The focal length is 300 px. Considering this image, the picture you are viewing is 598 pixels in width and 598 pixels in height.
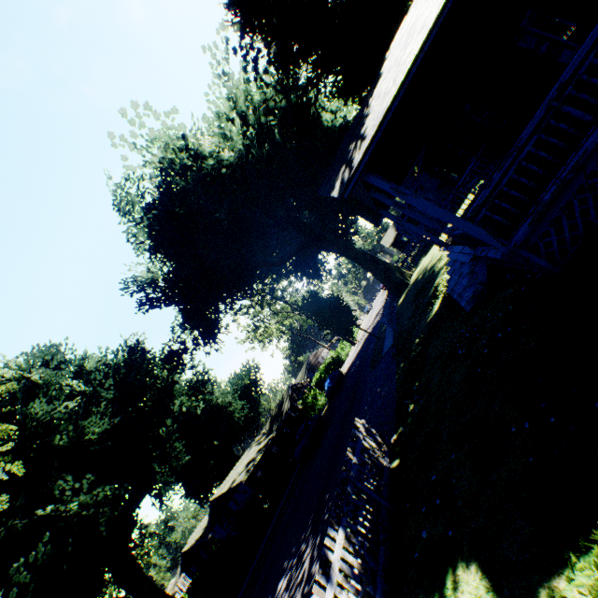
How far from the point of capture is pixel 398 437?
8633 millimetres

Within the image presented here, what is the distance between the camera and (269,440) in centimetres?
4322

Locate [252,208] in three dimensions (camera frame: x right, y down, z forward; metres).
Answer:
(-4.29, -8.35, 27.70)

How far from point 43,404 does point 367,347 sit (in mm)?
27284

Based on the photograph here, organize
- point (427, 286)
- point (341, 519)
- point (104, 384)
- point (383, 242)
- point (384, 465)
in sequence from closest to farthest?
point (341, 519) → point (384, 465) → point (427, 286) → point (104, 384) → point (383, 242)

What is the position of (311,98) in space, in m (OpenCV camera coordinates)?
(0.84, -13.35, 19.92)

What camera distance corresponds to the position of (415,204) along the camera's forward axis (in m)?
6.38

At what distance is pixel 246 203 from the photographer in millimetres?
26672

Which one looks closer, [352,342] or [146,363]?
[146,363]

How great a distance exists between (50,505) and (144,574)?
10.6m

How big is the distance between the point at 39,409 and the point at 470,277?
29192 mm

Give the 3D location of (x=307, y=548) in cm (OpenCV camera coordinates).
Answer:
(31, 862, 1031)

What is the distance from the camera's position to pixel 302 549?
35.6 ft

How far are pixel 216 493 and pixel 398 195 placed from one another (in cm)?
4458

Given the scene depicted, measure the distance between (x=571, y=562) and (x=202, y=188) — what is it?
92.4ft

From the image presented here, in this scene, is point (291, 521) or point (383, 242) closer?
point (291, 521)

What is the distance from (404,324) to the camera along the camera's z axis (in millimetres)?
18859

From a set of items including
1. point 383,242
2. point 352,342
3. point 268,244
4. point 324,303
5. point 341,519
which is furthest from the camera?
point 383,242

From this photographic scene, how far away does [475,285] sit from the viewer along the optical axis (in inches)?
347

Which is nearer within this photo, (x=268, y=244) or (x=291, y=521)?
(x=291, y=521)

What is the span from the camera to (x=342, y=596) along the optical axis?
451cm

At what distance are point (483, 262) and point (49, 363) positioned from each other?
33770mm

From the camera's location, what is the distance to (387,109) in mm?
5723
